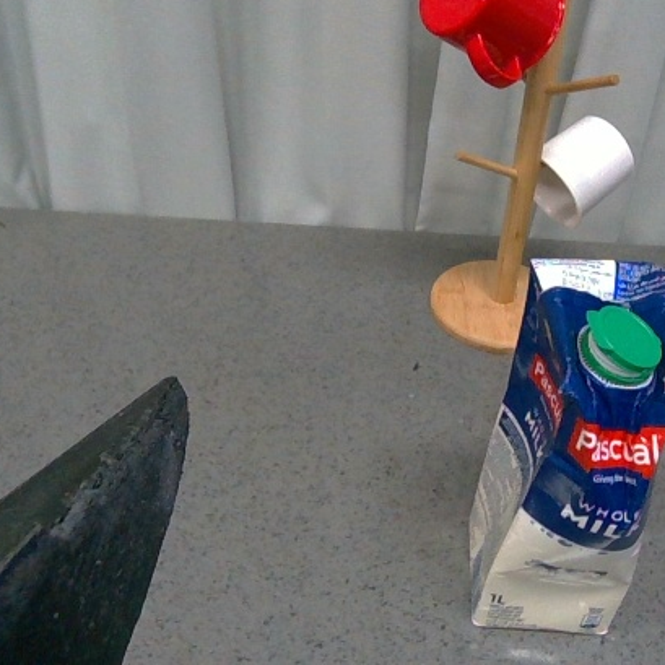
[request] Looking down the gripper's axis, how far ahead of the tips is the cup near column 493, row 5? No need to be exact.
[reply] 34 cm
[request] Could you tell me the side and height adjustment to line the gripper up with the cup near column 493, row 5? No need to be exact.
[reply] right by 5 cm / up by 2 cm
